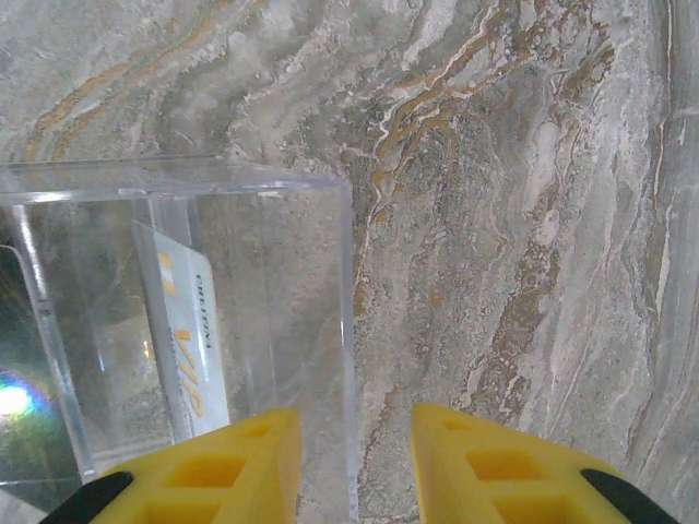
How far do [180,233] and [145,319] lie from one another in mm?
33

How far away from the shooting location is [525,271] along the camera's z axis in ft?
0.67

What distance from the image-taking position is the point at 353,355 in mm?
184

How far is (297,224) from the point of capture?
0.16 meters

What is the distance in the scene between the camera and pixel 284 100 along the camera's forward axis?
0.474 ft

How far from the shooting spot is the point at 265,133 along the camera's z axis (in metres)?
0.14

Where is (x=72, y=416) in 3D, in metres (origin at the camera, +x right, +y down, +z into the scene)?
(-0.099, 0.055, 0.150)

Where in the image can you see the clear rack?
(347,328)

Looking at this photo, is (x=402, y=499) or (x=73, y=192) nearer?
(x=73, y=192)

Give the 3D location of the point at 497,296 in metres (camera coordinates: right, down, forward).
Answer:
(0.069, 0.016, 0.201)

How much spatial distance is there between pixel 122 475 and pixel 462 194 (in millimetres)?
154

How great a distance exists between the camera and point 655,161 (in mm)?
211

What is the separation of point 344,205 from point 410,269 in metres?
0.04

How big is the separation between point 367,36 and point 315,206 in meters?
0.06

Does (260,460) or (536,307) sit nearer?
(260,460)

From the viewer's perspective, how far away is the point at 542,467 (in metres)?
0.06

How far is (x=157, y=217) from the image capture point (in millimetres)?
141

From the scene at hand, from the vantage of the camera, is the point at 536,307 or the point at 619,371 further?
the point at 619,371
